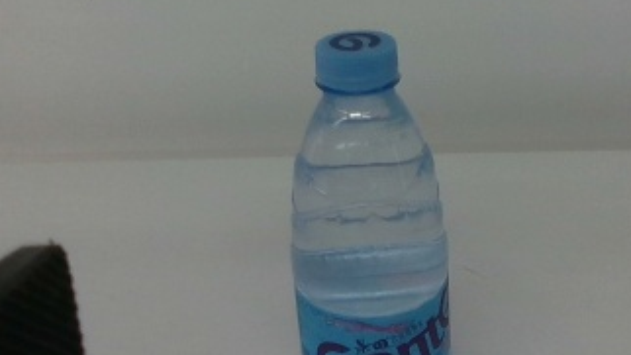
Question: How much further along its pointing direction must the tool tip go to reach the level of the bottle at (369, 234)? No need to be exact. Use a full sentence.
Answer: In the gripper's forward direction, the gap from the tips to the bottle at (369, 234) measures 0.19 metres.

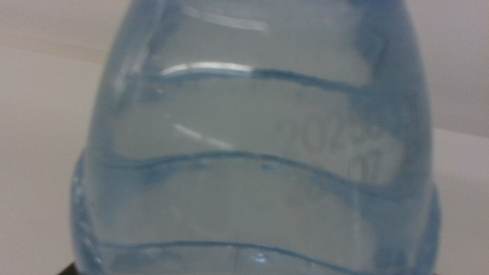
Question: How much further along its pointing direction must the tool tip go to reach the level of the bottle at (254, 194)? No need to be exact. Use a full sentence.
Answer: In the gripper's forward direction, the gap from the tips to the bottle at (254, 194) measures 0.10 metres.

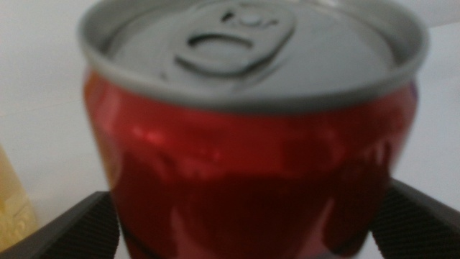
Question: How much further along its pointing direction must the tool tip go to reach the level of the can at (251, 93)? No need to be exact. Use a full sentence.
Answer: In the gripper's forward direction, the gap from the tips to the can at (251, 93) measures 0.22 metres.

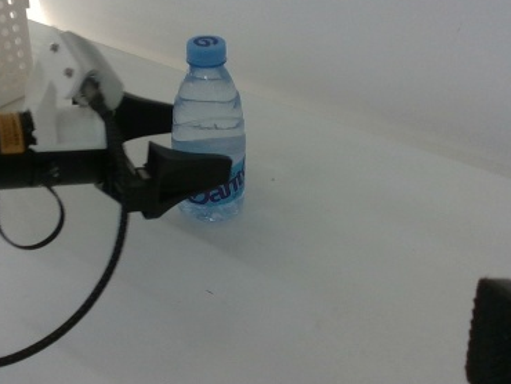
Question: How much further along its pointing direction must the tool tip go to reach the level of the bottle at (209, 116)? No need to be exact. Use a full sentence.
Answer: In the gripper's forward direction, the gap from the tips to the bottle at (209, 116) measures 0.39 metres.

